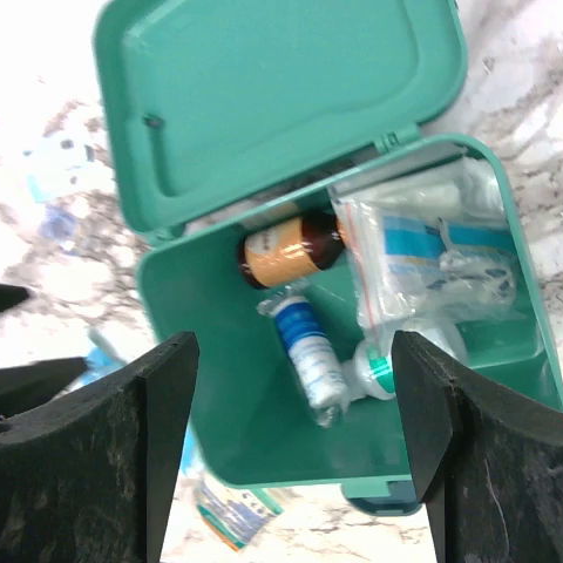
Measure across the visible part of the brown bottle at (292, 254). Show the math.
Real size ≈ 4.1 cm
Edge pixels: (280, 223), (301, 276)
Apparent size = √((301 - 280)² + (276 - 223)²) = 57 px
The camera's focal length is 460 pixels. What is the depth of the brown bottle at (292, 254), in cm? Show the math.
Depth = focal length · real size / apparent size = 460 · 4.1 / 57 = 33.1 cm
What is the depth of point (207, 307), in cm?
32.6
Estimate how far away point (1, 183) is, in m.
0.506
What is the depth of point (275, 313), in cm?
35.6
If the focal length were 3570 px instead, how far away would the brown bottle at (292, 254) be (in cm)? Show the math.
Depth = focal length · real size / apparent size = 3570 · 4.1 / 57 = 256.8 cm
